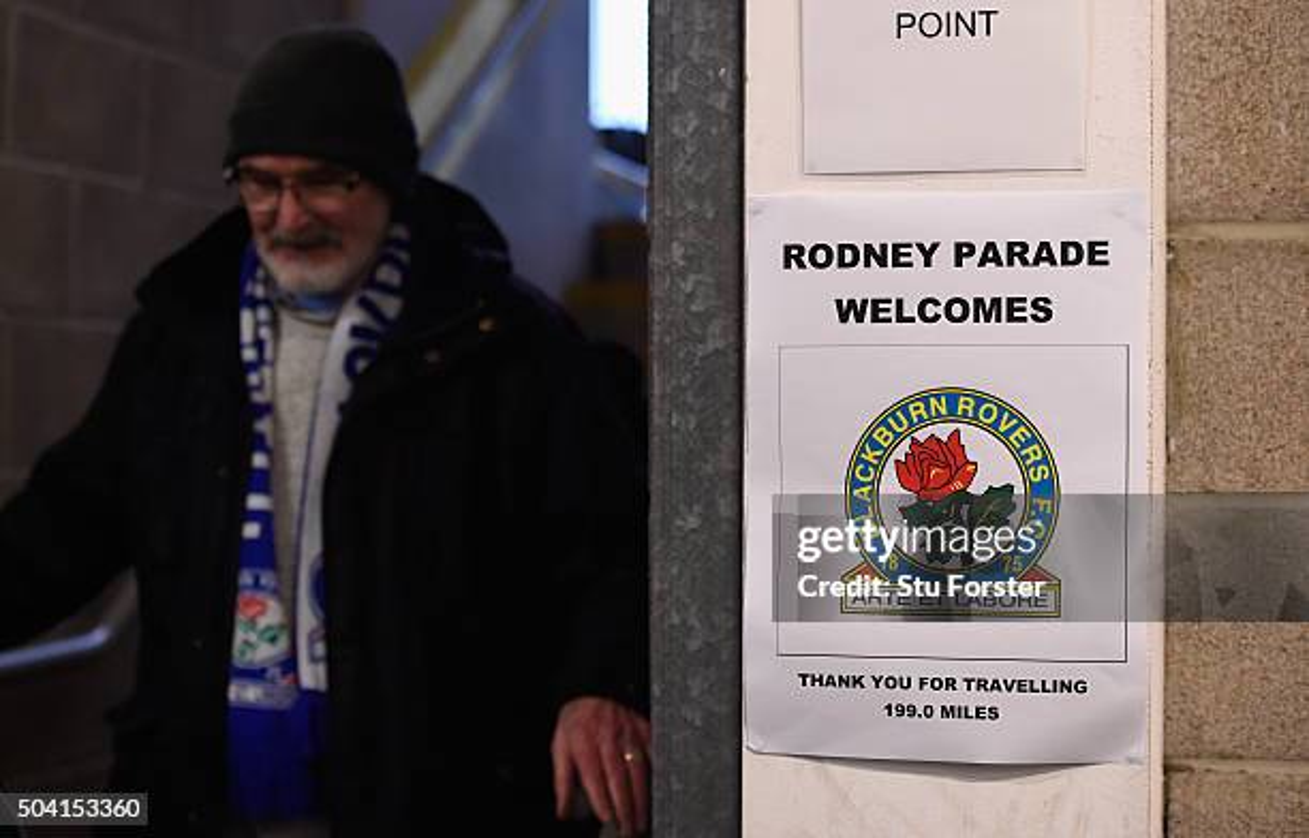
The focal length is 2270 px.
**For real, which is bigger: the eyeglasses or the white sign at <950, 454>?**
The white sign

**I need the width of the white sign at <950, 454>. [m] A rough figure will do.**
0.2 metres

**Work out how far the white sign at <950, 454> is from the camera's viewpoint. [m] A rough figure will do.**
1.3 metres

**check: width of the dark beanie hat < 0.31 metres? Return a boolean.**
True

